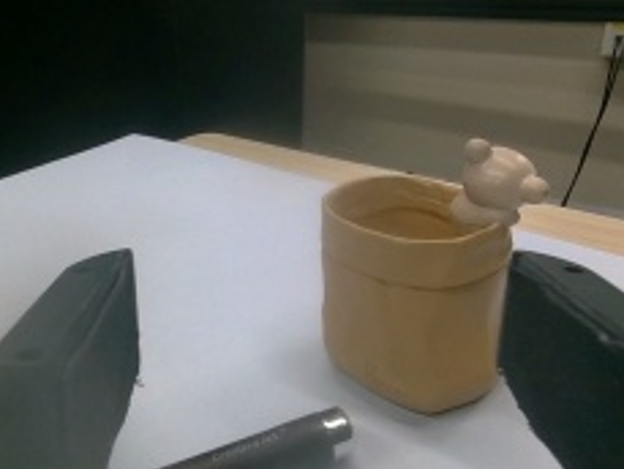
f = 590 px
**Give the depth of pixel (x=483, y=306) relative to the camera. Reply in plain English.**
The distance between the lens and pixel (x=483, y=306) is 234 mm.

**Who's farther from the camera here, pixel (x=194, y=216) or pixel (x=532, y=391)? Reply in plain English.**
As for pixel (x=194, y=216) and pixel (x=532, y=391), the farther away is pixel (x=194, y=216).

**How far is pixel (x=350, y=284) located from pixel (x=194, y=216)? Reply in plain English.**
Pixel (x=350, y=284) and pixel (x=194, y=216) sit about 222 mm from each other.

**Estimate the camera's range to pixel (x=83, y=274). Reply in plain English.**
The image puts pixel (x=83, y=274) at a depth of 90 mm.

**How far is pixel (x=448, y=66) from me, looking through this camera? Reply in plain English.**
Along the camera's viewing axis, pixel (x=448, y=66) is 1518 mm out.

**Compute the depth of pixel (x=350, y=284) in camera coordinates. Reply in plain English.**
Pixel (x=350, y=284) sits 242 mm from the camera.

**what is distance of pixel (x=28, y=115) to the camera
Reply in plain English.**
From the lens, pixel (x=28, y=115) is about 1370 mm away.

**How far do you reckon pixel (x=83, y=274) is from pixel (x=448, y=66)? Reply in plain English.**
The distance from pixel (x=83, y=274) to pixel (x=448, y=66) is 1535 mm.

